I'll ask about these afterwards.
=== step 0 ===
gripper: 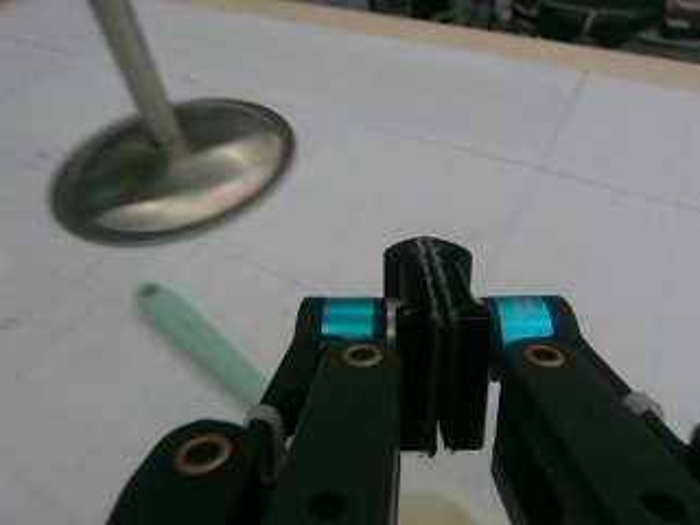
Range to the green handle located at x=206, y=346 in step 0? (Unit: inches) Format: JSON {"answer_in": 8.0}
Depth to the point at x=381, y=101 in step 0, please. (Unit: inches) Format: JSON {"answer_in": 13.0}
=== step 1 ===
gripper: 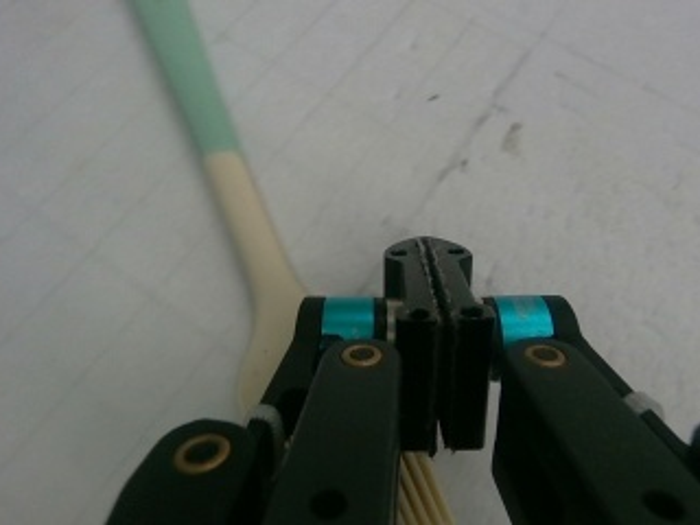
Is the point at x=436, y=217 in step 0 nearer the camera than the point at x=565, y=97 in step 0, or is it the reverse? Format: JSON {"answer": "point at x=436, y=217 in step 0"}
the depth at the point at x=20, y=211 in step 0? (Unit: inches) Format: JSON {"answer_in": 11.0}
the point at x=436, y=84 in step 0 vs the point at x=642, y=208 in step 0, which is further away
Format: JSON {"answer": "point at x=436, y=84 in step 0"}
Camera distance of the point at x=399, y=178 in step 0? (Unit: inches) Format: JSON {"answer_in": 10.6}
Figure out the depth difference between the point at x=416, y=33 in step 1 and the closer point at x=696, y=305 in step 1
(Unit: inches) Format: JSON {"answer_in": 1.3}
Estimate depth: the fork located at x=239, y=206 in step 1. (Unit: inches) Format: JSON {"answer_in": 4.7}
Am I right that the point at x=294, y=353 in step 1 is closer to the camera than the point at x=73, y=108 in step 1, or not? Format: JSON {"answer": true}
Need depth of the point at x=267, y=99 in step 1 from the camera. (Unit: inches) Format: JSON {"answer_in": 5.2}
